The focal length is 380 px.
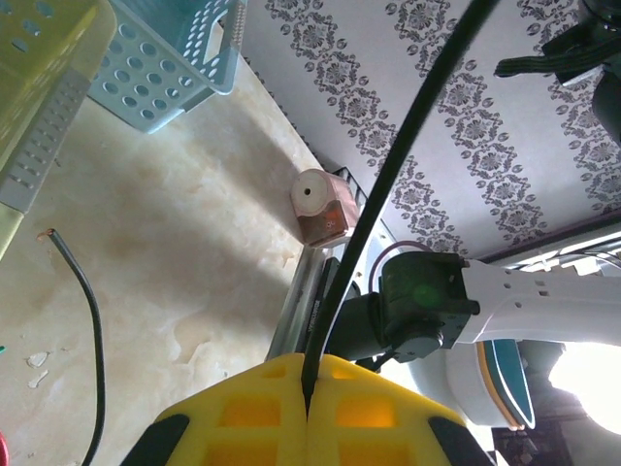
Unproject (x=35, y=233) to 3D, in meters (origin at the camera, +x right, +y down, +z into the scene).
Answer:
(-0.153, -0.002, 0.215)

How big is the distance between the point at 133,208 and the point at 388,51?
16.33 inches

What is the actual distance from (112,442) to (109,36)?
8.62 inches

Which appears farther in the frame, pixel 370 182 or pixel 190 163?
pixel 370 182

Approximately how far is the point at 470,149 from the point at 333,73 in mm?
236

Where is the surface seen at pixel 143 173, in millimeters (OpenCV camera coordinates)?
(-124, -48, 293)

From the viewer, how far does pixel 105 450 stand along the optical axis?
8.02 inches

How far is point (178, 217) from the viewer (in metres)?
0.30

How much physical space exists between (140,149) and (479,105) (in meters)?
0.46

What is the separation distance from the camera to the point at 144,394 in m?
0.23

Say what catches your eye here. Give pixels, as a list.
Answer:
- black cable (388, 184)

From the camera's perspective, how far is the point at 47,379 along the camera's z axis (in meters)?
0.19

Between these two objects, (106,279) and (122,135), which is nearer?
(106,279)

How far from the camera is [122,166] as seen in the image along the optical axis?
11.03 inches

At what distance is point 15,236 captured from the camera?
0.21m

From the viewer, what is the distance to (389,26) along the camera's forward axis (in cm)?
50.3

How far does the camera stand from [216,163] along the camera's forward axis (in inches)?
14.58

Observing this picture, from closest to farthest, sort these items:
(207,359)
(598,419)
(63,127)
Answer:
(63,127) → (207,359) → (598,419)
